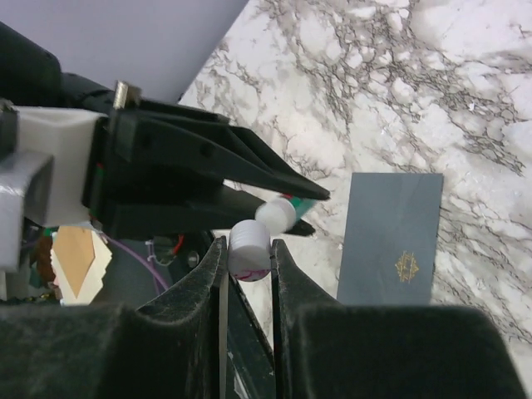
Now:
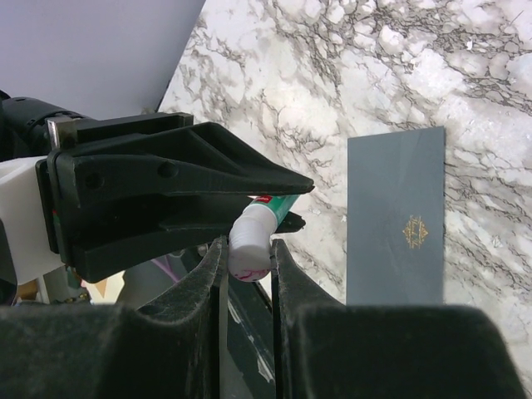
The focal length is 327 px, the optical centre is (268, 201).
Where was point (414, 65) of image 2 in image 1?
[421, 116]
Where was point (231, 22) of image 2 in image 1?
[253, 50]
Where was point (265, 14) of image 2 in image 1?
[287, 49]
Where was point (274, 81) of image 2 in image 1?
[288, 110]
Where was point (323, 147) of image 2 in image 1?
[328, 177]
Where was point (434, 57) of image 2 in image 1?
[439, 112]
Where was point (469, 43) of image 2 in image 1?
[471, 105]
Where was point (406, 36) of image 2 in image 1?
[416, 90]
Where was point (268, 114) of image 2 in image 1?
[277, 139]
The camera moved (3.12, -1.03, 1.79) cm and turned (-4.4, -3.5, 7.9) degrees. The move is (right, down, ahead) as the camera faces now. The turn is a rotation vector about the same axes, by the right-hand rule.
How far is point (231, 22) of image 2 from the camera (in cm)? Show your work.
Match in image 1: (253, 50)
Lens distortion: small
Corrected for the turn = (253, 50) rotated by (4.4, 3.5, -7.9) degrees = (250, 21)
Shift in x = 250 - 231 = 19 px
Pixels from centre = 250 - 268 = -18 px
Depth = (focal length · move right - pixels from centre · move ahead) / shift = (327 · 3.12 - (-18) · 1.79) / 19 = (1020.24 - (-32.22)) / 19 = 1052.46 / 19 = 55.4 cm
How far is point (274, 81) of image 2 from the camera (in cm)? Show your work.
Match in image 1: (288, 110)
Lens distortion: small
Corrected for the turn = (288, 110) rotated by (4.4, 3.5, -7.9) degrees = (294, 79)
Shift in x = 294 - 274 = 20 px
Pixels from centre = 294 - 268 = 26 px
Depth = (focal length · move right - pixels from centre · move ahead) / shift = (327 · 3.12 - 26 · 1.79) / 20 = (1020.24 - 46.54) / 20 = 973.7 / 20 = 48.7 cm
